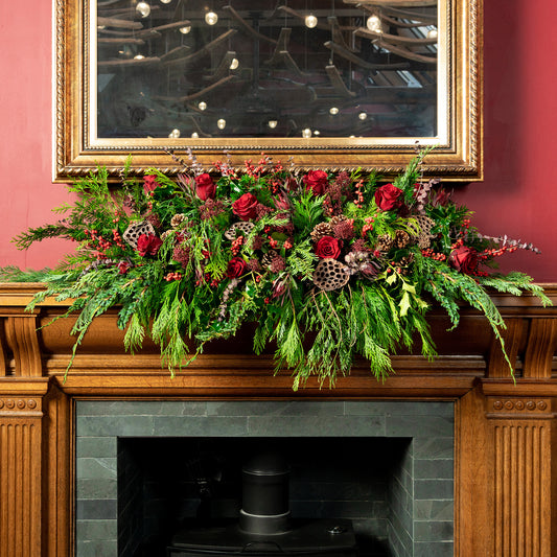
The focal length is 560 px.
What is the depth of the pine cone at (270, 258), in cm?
139.6
